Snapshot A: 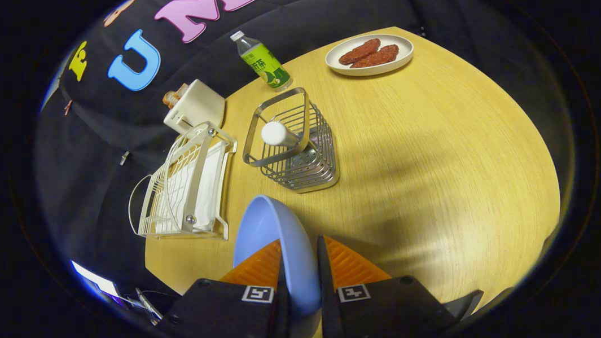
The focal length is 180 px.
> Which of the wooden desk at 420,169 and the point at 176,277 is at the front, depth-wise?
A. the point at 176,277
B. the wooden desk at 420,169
B. the wooden desk at 420,169
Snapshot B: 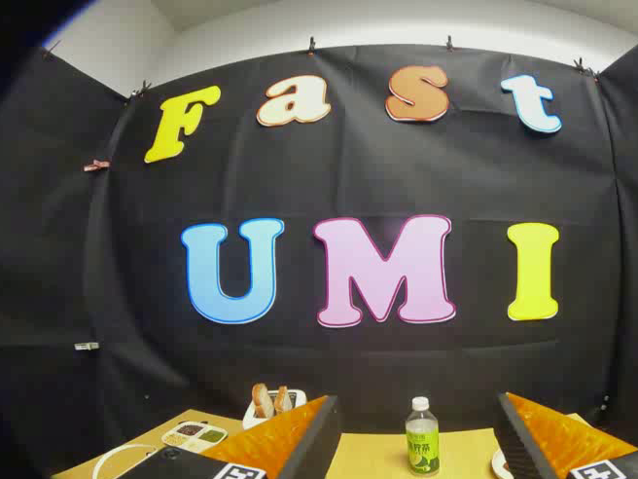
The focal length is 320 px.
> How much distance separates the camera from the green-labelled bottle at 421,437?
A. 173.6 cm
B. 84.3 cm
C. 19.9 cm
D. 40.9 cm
D. 40.9 cm
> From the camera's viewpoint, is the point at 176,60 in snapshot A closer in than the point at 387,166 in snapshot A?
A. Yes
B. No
B. No
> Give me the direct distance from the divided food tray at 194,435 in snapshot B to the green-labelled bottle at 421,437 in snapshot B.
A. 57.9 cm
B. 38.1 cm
A. 57.9 cm
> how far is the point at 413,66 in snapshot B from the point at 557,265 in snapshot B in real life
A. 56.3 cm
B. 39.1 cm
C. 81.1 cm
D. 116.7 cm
C. 81.1 cm
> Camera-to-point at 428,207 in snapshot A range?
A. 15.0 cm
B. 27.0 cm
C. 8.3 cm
A. 15.0 cm
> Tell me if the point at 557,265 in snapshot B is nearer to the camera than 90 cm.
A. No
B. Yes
B. Yes
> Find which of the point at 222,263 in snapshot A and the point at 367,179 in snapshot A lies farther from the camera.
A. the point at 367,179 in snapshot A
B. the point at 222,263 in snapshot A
B. the point at 222,263 in snapshot A
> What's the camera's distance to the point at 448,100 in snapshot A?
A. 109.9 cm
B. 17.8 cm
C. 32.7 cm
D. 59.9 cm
B. 17.8 cm
